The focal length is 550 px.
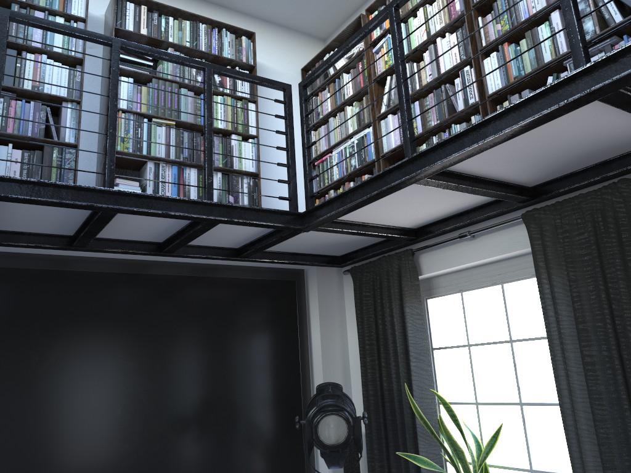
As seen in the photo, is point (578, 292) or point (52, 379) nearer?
point (578, 292)

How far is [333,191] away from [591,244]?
1982 mm

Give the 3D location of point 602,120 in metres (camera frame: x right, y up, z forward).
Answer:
(1.12, 0.37, 2.13)

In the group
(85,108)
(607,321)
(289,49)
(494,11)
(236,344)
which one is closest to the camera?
(607,321)

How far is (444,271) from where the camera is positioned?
3523mm

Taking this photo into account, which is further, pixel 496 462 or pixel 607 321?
pixel 496 462

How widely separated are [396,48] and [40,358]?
8.59 feet

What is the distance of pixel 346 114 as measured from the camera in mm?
4071

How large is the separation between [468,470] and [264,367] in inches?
60.2

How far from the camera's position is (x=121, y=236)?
3330 mm

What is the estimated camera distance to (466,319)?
3.43m

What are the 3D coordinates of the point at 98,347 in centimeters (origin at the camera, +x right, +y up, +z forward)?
(-133, -81, 335)

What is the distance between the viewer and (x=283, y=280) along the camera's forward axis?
13.7 feet

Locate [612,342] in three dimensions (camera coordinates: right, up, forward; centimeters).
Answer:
(131, -56, 240)

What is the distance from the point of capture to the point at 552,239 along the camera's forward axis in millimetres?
2725

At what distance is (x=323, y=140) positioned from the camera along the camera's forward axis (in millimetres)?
4323

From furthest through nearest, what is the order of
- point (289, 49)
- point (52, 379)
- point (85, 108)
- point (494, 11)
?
point (289, 49)
point (85, 108)
point (52, 379)
point (494, 11)

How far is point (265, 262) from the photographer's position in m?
3.96

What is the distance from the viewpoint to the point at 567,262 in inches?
103

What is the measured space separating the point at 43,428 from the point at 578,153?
316cm

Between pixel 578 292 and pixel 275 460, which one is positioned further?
pixel 275 460

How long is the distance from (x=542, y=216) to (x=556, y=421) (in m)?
1.09

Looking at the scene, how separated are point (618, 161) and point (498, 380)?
143 centimetres
